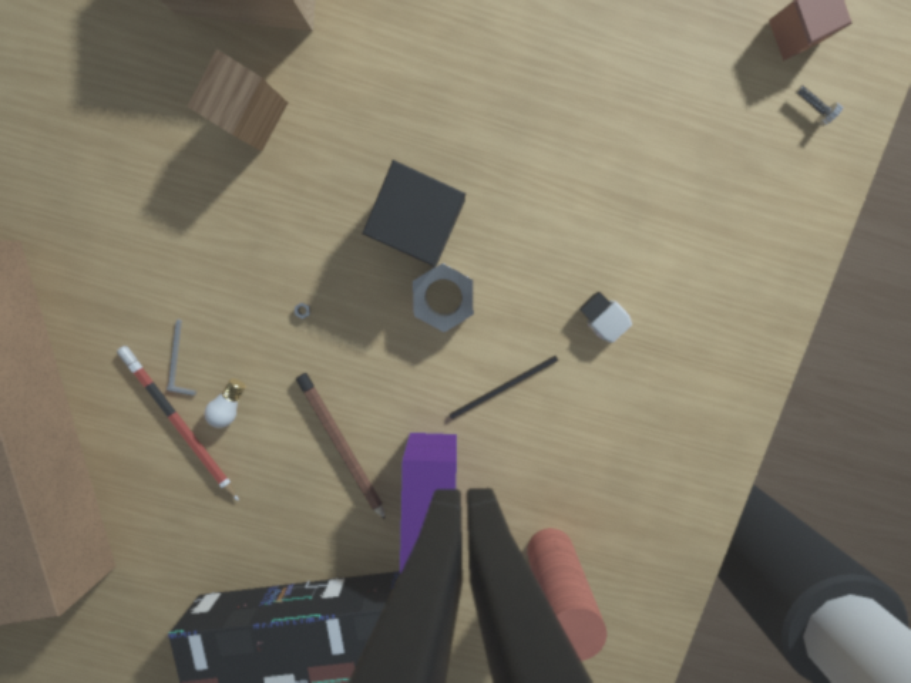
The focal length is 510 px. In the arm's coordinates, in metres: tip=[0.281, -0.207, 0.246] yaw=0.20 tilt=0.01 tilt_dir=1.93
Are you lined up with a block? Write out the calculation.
Block: at (414, 214)
Going straight down, the gripper lands at: (460, 337)
Gap right in the picture ≈ -0.025 m
Gap up in the picture ≈ 0.079 m
Picture right, in the arm's axes = (cos(yaw), sin(yaw)) = (cos(0.20), sin(0.20)) = (0.980, 0.199)
Picture up, in the arm's axes = (-sin(yaw), cos(yaw)) = (-0.199, 0.980)
Move = gap right · picture right + gap up · picture up = -0.025 · (0.980, 0.199) + 0.079 · (-0.199, 0.980) = (-0.040, 0.072) m
New position = tip + move = (0.281, -0.207) + (-0.040, 0.072) = (0.241, -0.135) m
Distance to move = √((-0.040)² + 0.072²) = 0.082 m
Lined up (within 0.02 m)? 0.082 ≥ 0.02, so no
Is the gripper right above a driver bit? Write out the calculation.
Driver bit: at (503, 387)
Going straight down, the gripper lands at: (460, 337)
Gap right in the picture ≈ 0.029 m
Gap up in the picture ≈ -0.035 m
Picture right, in the arm's axes = (cos(yaw), sin(yaw)) = (cos(0.20), sin(0.20)) = (0.980, 0.199)
Picture up, in the arm's axes = (-sin(yaw), cos(yaw)) = (-0.199, 0.980)
Move = gap right · picture right + gap up · picture up = 0.029 · (0.980, 0.199) + (-0.035) · (-0.199, 0.980) = (0.035, -0.029) m
New position = tip + move = (0.281, -0.207) + (0.035, -0.029) = (0.316, -0.236) m
Distance to move = √(0.035² + (-0.029)²) = 0.045 m
Lined up (within 0.02 m)? 0.045 ≥ 0.02, so no
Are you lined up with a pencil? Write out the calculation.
Pencil: at (340, 443)
Going straight down, the gripper lands at: (460, 337)
Gap right in the picture ≈ -0.085 m
Gap up in the picture ≈ -0.071 m
Picture right, in the arm's axes = (cos(yaw), sin(yaw)) = (cos(0.20), sin(0.20)) = (0.980, 0.199)
Picture up, in the arm's axes = (-sin(yaw), cos(yaw)) = (-0.199, 0.980)
Move = gap right · picture right + gap up · picture up = -0.085 · (0.980, 0.199) + (-0.071) · (-0.199, 0.980) = (-0.069, -0.086) m
New position = tip + move = (0.281, -0.207) + (-0.069, -0.086) = (0.212, -0.293) m
Distance to move = √((-0.069)² + (-0.086)²) = 0.110 m
Lined up (within 0.02 m)? 0.110 ≥ 0.02, so no
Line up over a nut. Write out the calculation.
Nut: at (437, 319)
Going straight down, the gripper lands at: (460, 337)
Gap right in the picture ≈ -0.014 m
Gap up in the picture ≈ 0.015 m
Picture right, in the arm's axes = (cos(yaw), sin(yaw)) = (cos(0.20), sin(0.20)) = (0.980, 0.199)
Picture up, in the arm's axes = (-sin(yaw), cos(yaw)) = (-0.199, 0.980)
Move = gap right · picture right + gap up · picture up = -0.014 · (0.980, 0.199) + 0.015 · (-0.199, 0.980) = (-0.017, 0.012) m
New position = tip + move = (0.281, -0.207) + (-0.017, 0.012) = (0.264, -0.195) m
Distance to move = √((-0.017)² + 0.012²) = 0.021 m
Lined up before moving (within 0.02 m)? 0.021 ≥ 0.02, so no
